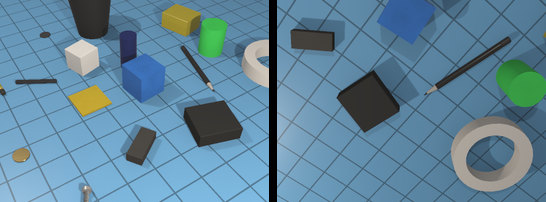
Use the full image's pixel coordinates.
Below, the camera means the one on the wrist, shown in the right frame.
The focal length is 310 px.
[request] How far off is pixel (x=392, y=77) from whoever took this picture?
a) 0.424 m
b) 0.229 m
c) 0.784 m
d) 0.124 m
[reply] a
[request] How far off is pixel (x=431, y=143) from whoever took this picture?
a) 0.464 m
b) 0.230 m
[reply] a
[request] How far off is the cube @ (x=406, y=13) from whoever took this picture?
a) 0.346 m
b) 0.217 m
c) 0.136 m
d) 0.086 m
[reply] a
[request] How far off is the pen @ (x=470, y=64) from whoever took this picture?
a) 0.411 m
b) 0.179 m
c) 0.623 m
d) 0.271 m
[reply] a
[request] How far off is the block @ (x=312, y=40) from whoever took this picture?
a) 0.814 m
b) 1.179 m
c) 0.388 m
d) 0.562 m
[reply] c
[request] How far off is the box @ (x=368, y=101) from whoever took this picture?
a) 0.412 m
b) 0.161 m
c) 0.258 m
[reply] a
